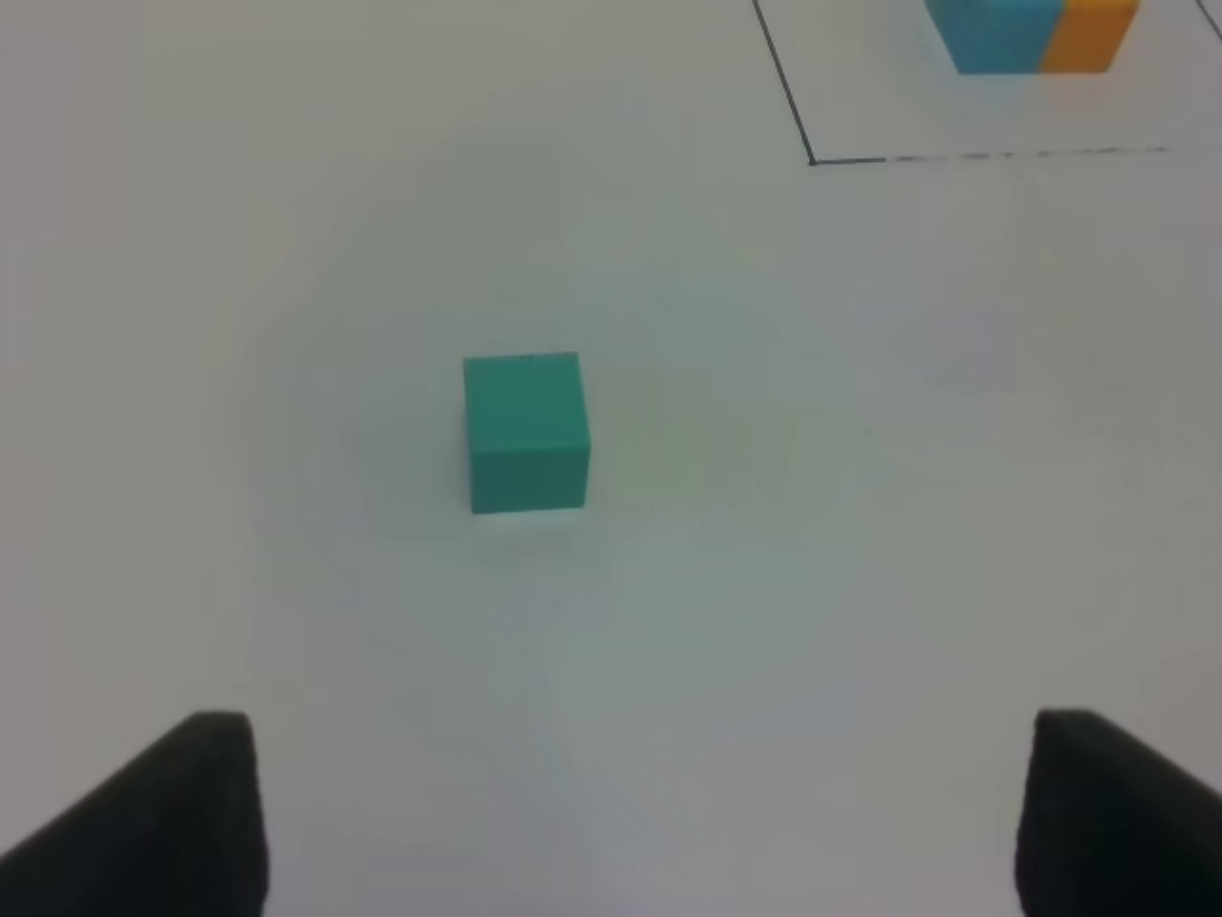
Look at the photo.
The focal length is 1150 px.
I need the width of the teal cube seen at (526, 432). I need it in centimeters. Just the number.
4.0

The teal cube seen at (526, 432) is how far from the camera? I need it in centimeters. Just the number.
38.1

